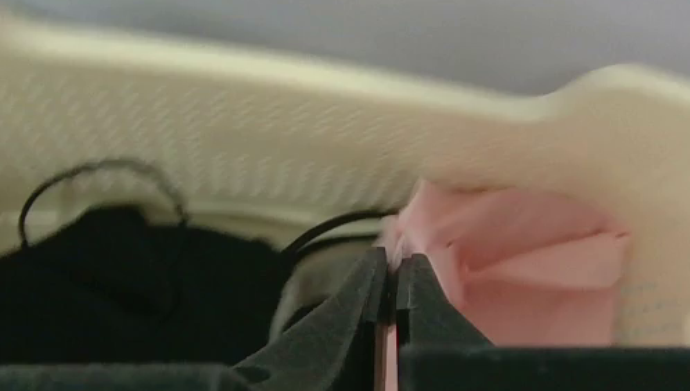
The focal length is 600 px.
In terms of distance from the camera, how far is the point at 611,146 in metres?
0.234

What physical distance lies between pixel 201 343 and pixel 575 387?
0.900 feet

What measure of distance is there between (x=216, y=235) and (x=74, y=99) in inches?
4.03

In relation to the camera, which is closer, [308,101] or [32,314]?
[308,101]

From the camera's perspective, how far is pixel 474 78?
330 millimetres

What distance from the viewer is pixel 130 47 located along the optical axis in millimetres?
207

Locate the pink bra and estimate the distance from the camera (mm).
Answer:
(528, 276), 279 mm

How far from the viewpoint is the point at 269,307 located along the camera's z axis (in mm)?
295

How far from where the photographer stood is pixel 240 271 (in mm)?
301

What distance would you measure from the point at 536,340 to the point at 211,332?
0.154 m

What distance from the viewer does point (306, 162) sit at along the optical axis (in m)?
0.273

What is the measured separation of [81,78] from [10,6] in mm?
220

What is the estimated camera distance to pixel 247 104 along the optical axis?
230 millimetres

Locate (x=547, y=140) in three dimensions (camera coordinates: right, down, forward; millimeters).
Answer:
(84, -23, 240)

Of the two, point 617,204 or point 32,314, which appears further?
point 32,314

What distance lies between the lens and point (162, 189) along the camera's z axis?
294 mm

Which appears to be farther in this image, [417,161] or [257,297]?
[257,297]

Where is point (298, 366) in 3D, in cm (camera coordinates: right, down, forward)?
(-0.6, 2.2, 8.0)
